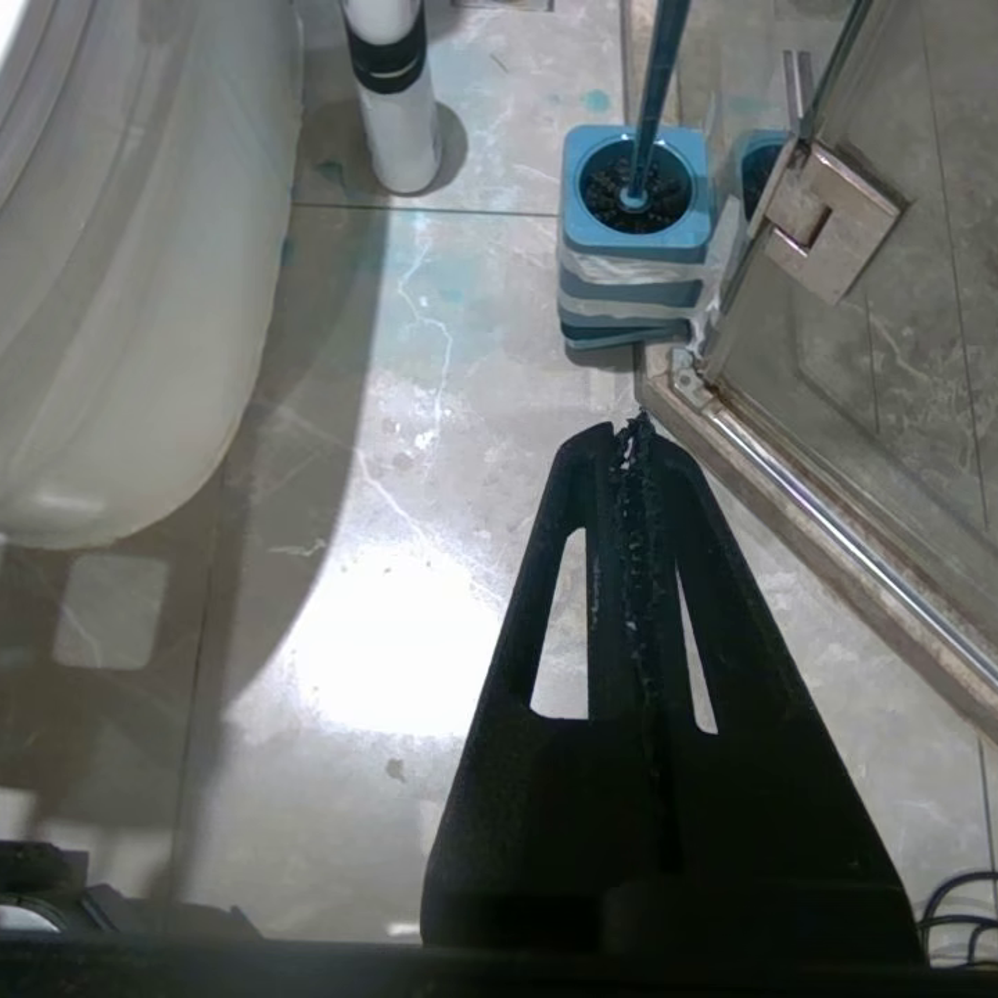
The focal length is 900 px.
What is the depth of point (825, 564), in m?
0.654
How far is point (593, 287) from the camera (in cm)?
60.4
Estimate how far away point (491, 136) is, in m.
0.801
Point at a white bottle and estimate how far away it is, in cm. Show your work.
Position in the image: (392, 99)
Opposite edges: (359, 99), (431, 89)
Apparent size = sqrt((431 - 359)^2 + (99 - 89)^2) = 73 px
Physical size: about 5.4 cm
Distance from the camera = focal length * physical size / apparent size = 900 * 5.4 / 73 = 66.6 cm
